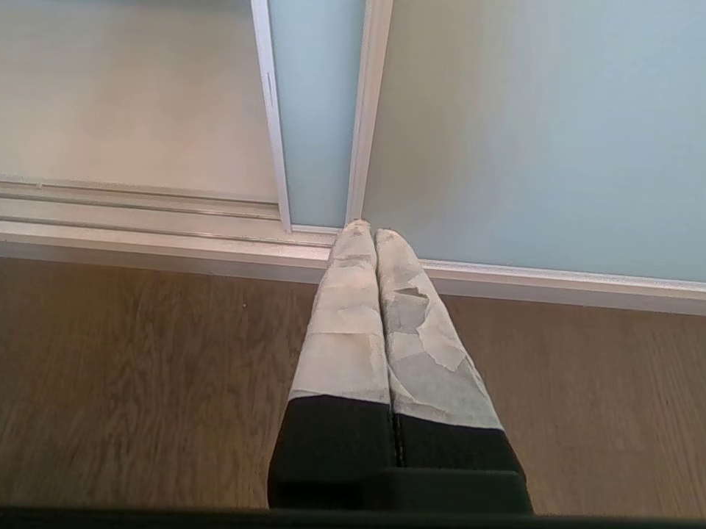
The depth of the spot at pixel [532, 25] is 35.8 cm.
The camera depth at the spot at pixel [142, 274] is 74.4 cm.
Looking at the spot at pixel [409, 37] and the spot at pixel [657, 472], the camera sits closer to the spot at pixel [409, 37].
The camera depth at the spot at pixel [29, 141] is 75.2 cm.
Relative to the camera, the spot at pixel [390, 51] sits at a depth of 38.1 cm.
The distance from the spot at pixel [532, 25] to the spot at pixel [409, 37] is 8.9 cm.
